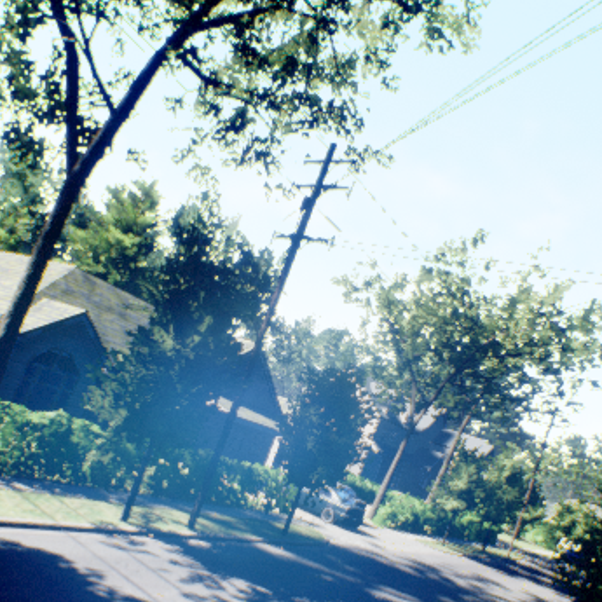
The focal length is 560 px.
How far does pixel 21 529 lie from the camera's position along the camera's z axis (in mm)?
10614

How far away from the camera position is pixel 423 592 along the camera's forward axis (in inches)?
697

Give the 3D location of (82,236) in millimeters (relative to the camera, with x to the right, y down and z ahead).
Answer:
(-25166, -6761, 65766)

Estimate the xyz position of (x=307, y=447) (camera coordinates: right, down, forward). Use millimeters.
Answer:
(220, 5096, 18397)

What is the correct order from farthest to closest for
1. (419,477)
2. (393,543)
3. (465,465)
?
(419,477) → (465,465) → (393,543)

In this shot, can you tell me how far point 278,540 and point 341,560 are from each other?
2.51 metres

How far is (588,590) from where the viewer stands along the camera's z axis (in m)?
13.6

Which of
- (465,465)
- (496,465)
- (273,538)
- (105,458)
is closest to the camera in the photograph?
(105,458)

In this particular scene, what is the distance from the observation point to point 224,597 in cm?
1071

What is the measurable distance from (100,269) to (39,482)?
175 feet

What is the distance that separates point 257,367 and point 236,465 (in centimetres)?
1509

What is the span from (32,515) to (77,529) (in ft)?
3.28

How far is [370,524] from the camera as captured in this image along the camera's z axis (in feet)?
101

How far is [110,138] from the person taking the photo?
17.5 meters

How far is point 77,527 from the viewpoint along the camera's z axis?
11708mm

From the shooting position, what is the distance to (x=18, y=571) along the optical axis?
8627 millimetres

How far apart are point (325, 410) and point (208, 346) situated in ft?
22.2

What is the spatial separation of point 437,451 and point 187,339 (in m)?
61.1

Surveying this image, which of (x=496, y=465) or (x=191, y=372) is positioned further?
(x=496, y=465)

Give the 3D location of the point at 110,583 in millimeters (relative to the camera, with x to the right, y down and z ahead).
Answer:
(-3444, 5146, 9424)

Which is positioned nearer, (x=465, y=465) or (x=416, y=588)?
(x=416, y=588)

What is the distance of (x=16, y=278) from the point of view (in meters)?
29.6
